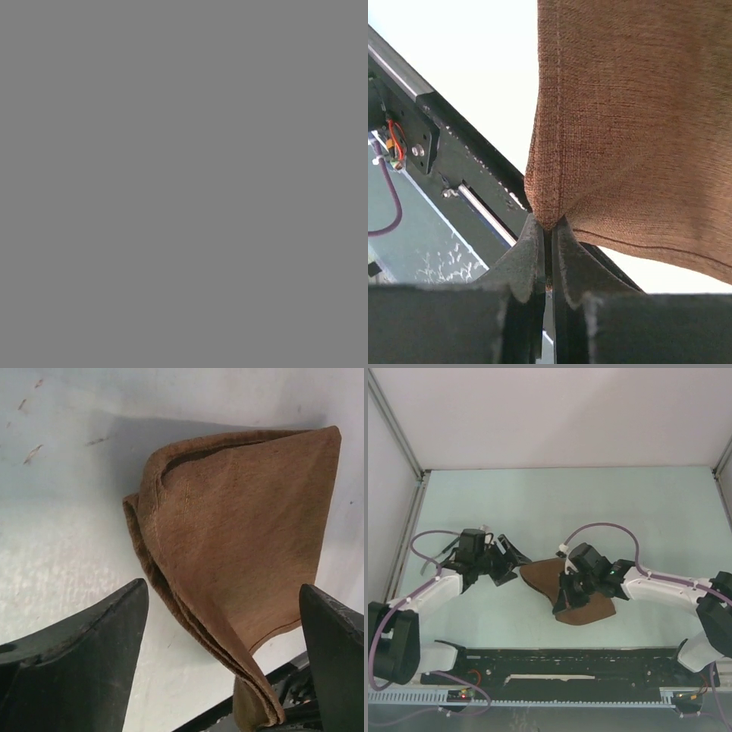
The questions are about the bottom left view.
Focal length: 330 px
The layered cloth @ x=236, y=527 lies ahead of the gripper tips, along the gripper axis, by 9.9 centimeters.
I need to move sideways to line up with the layered cloth @ x=236, y=527, and the move is 1.1 centimeters right.
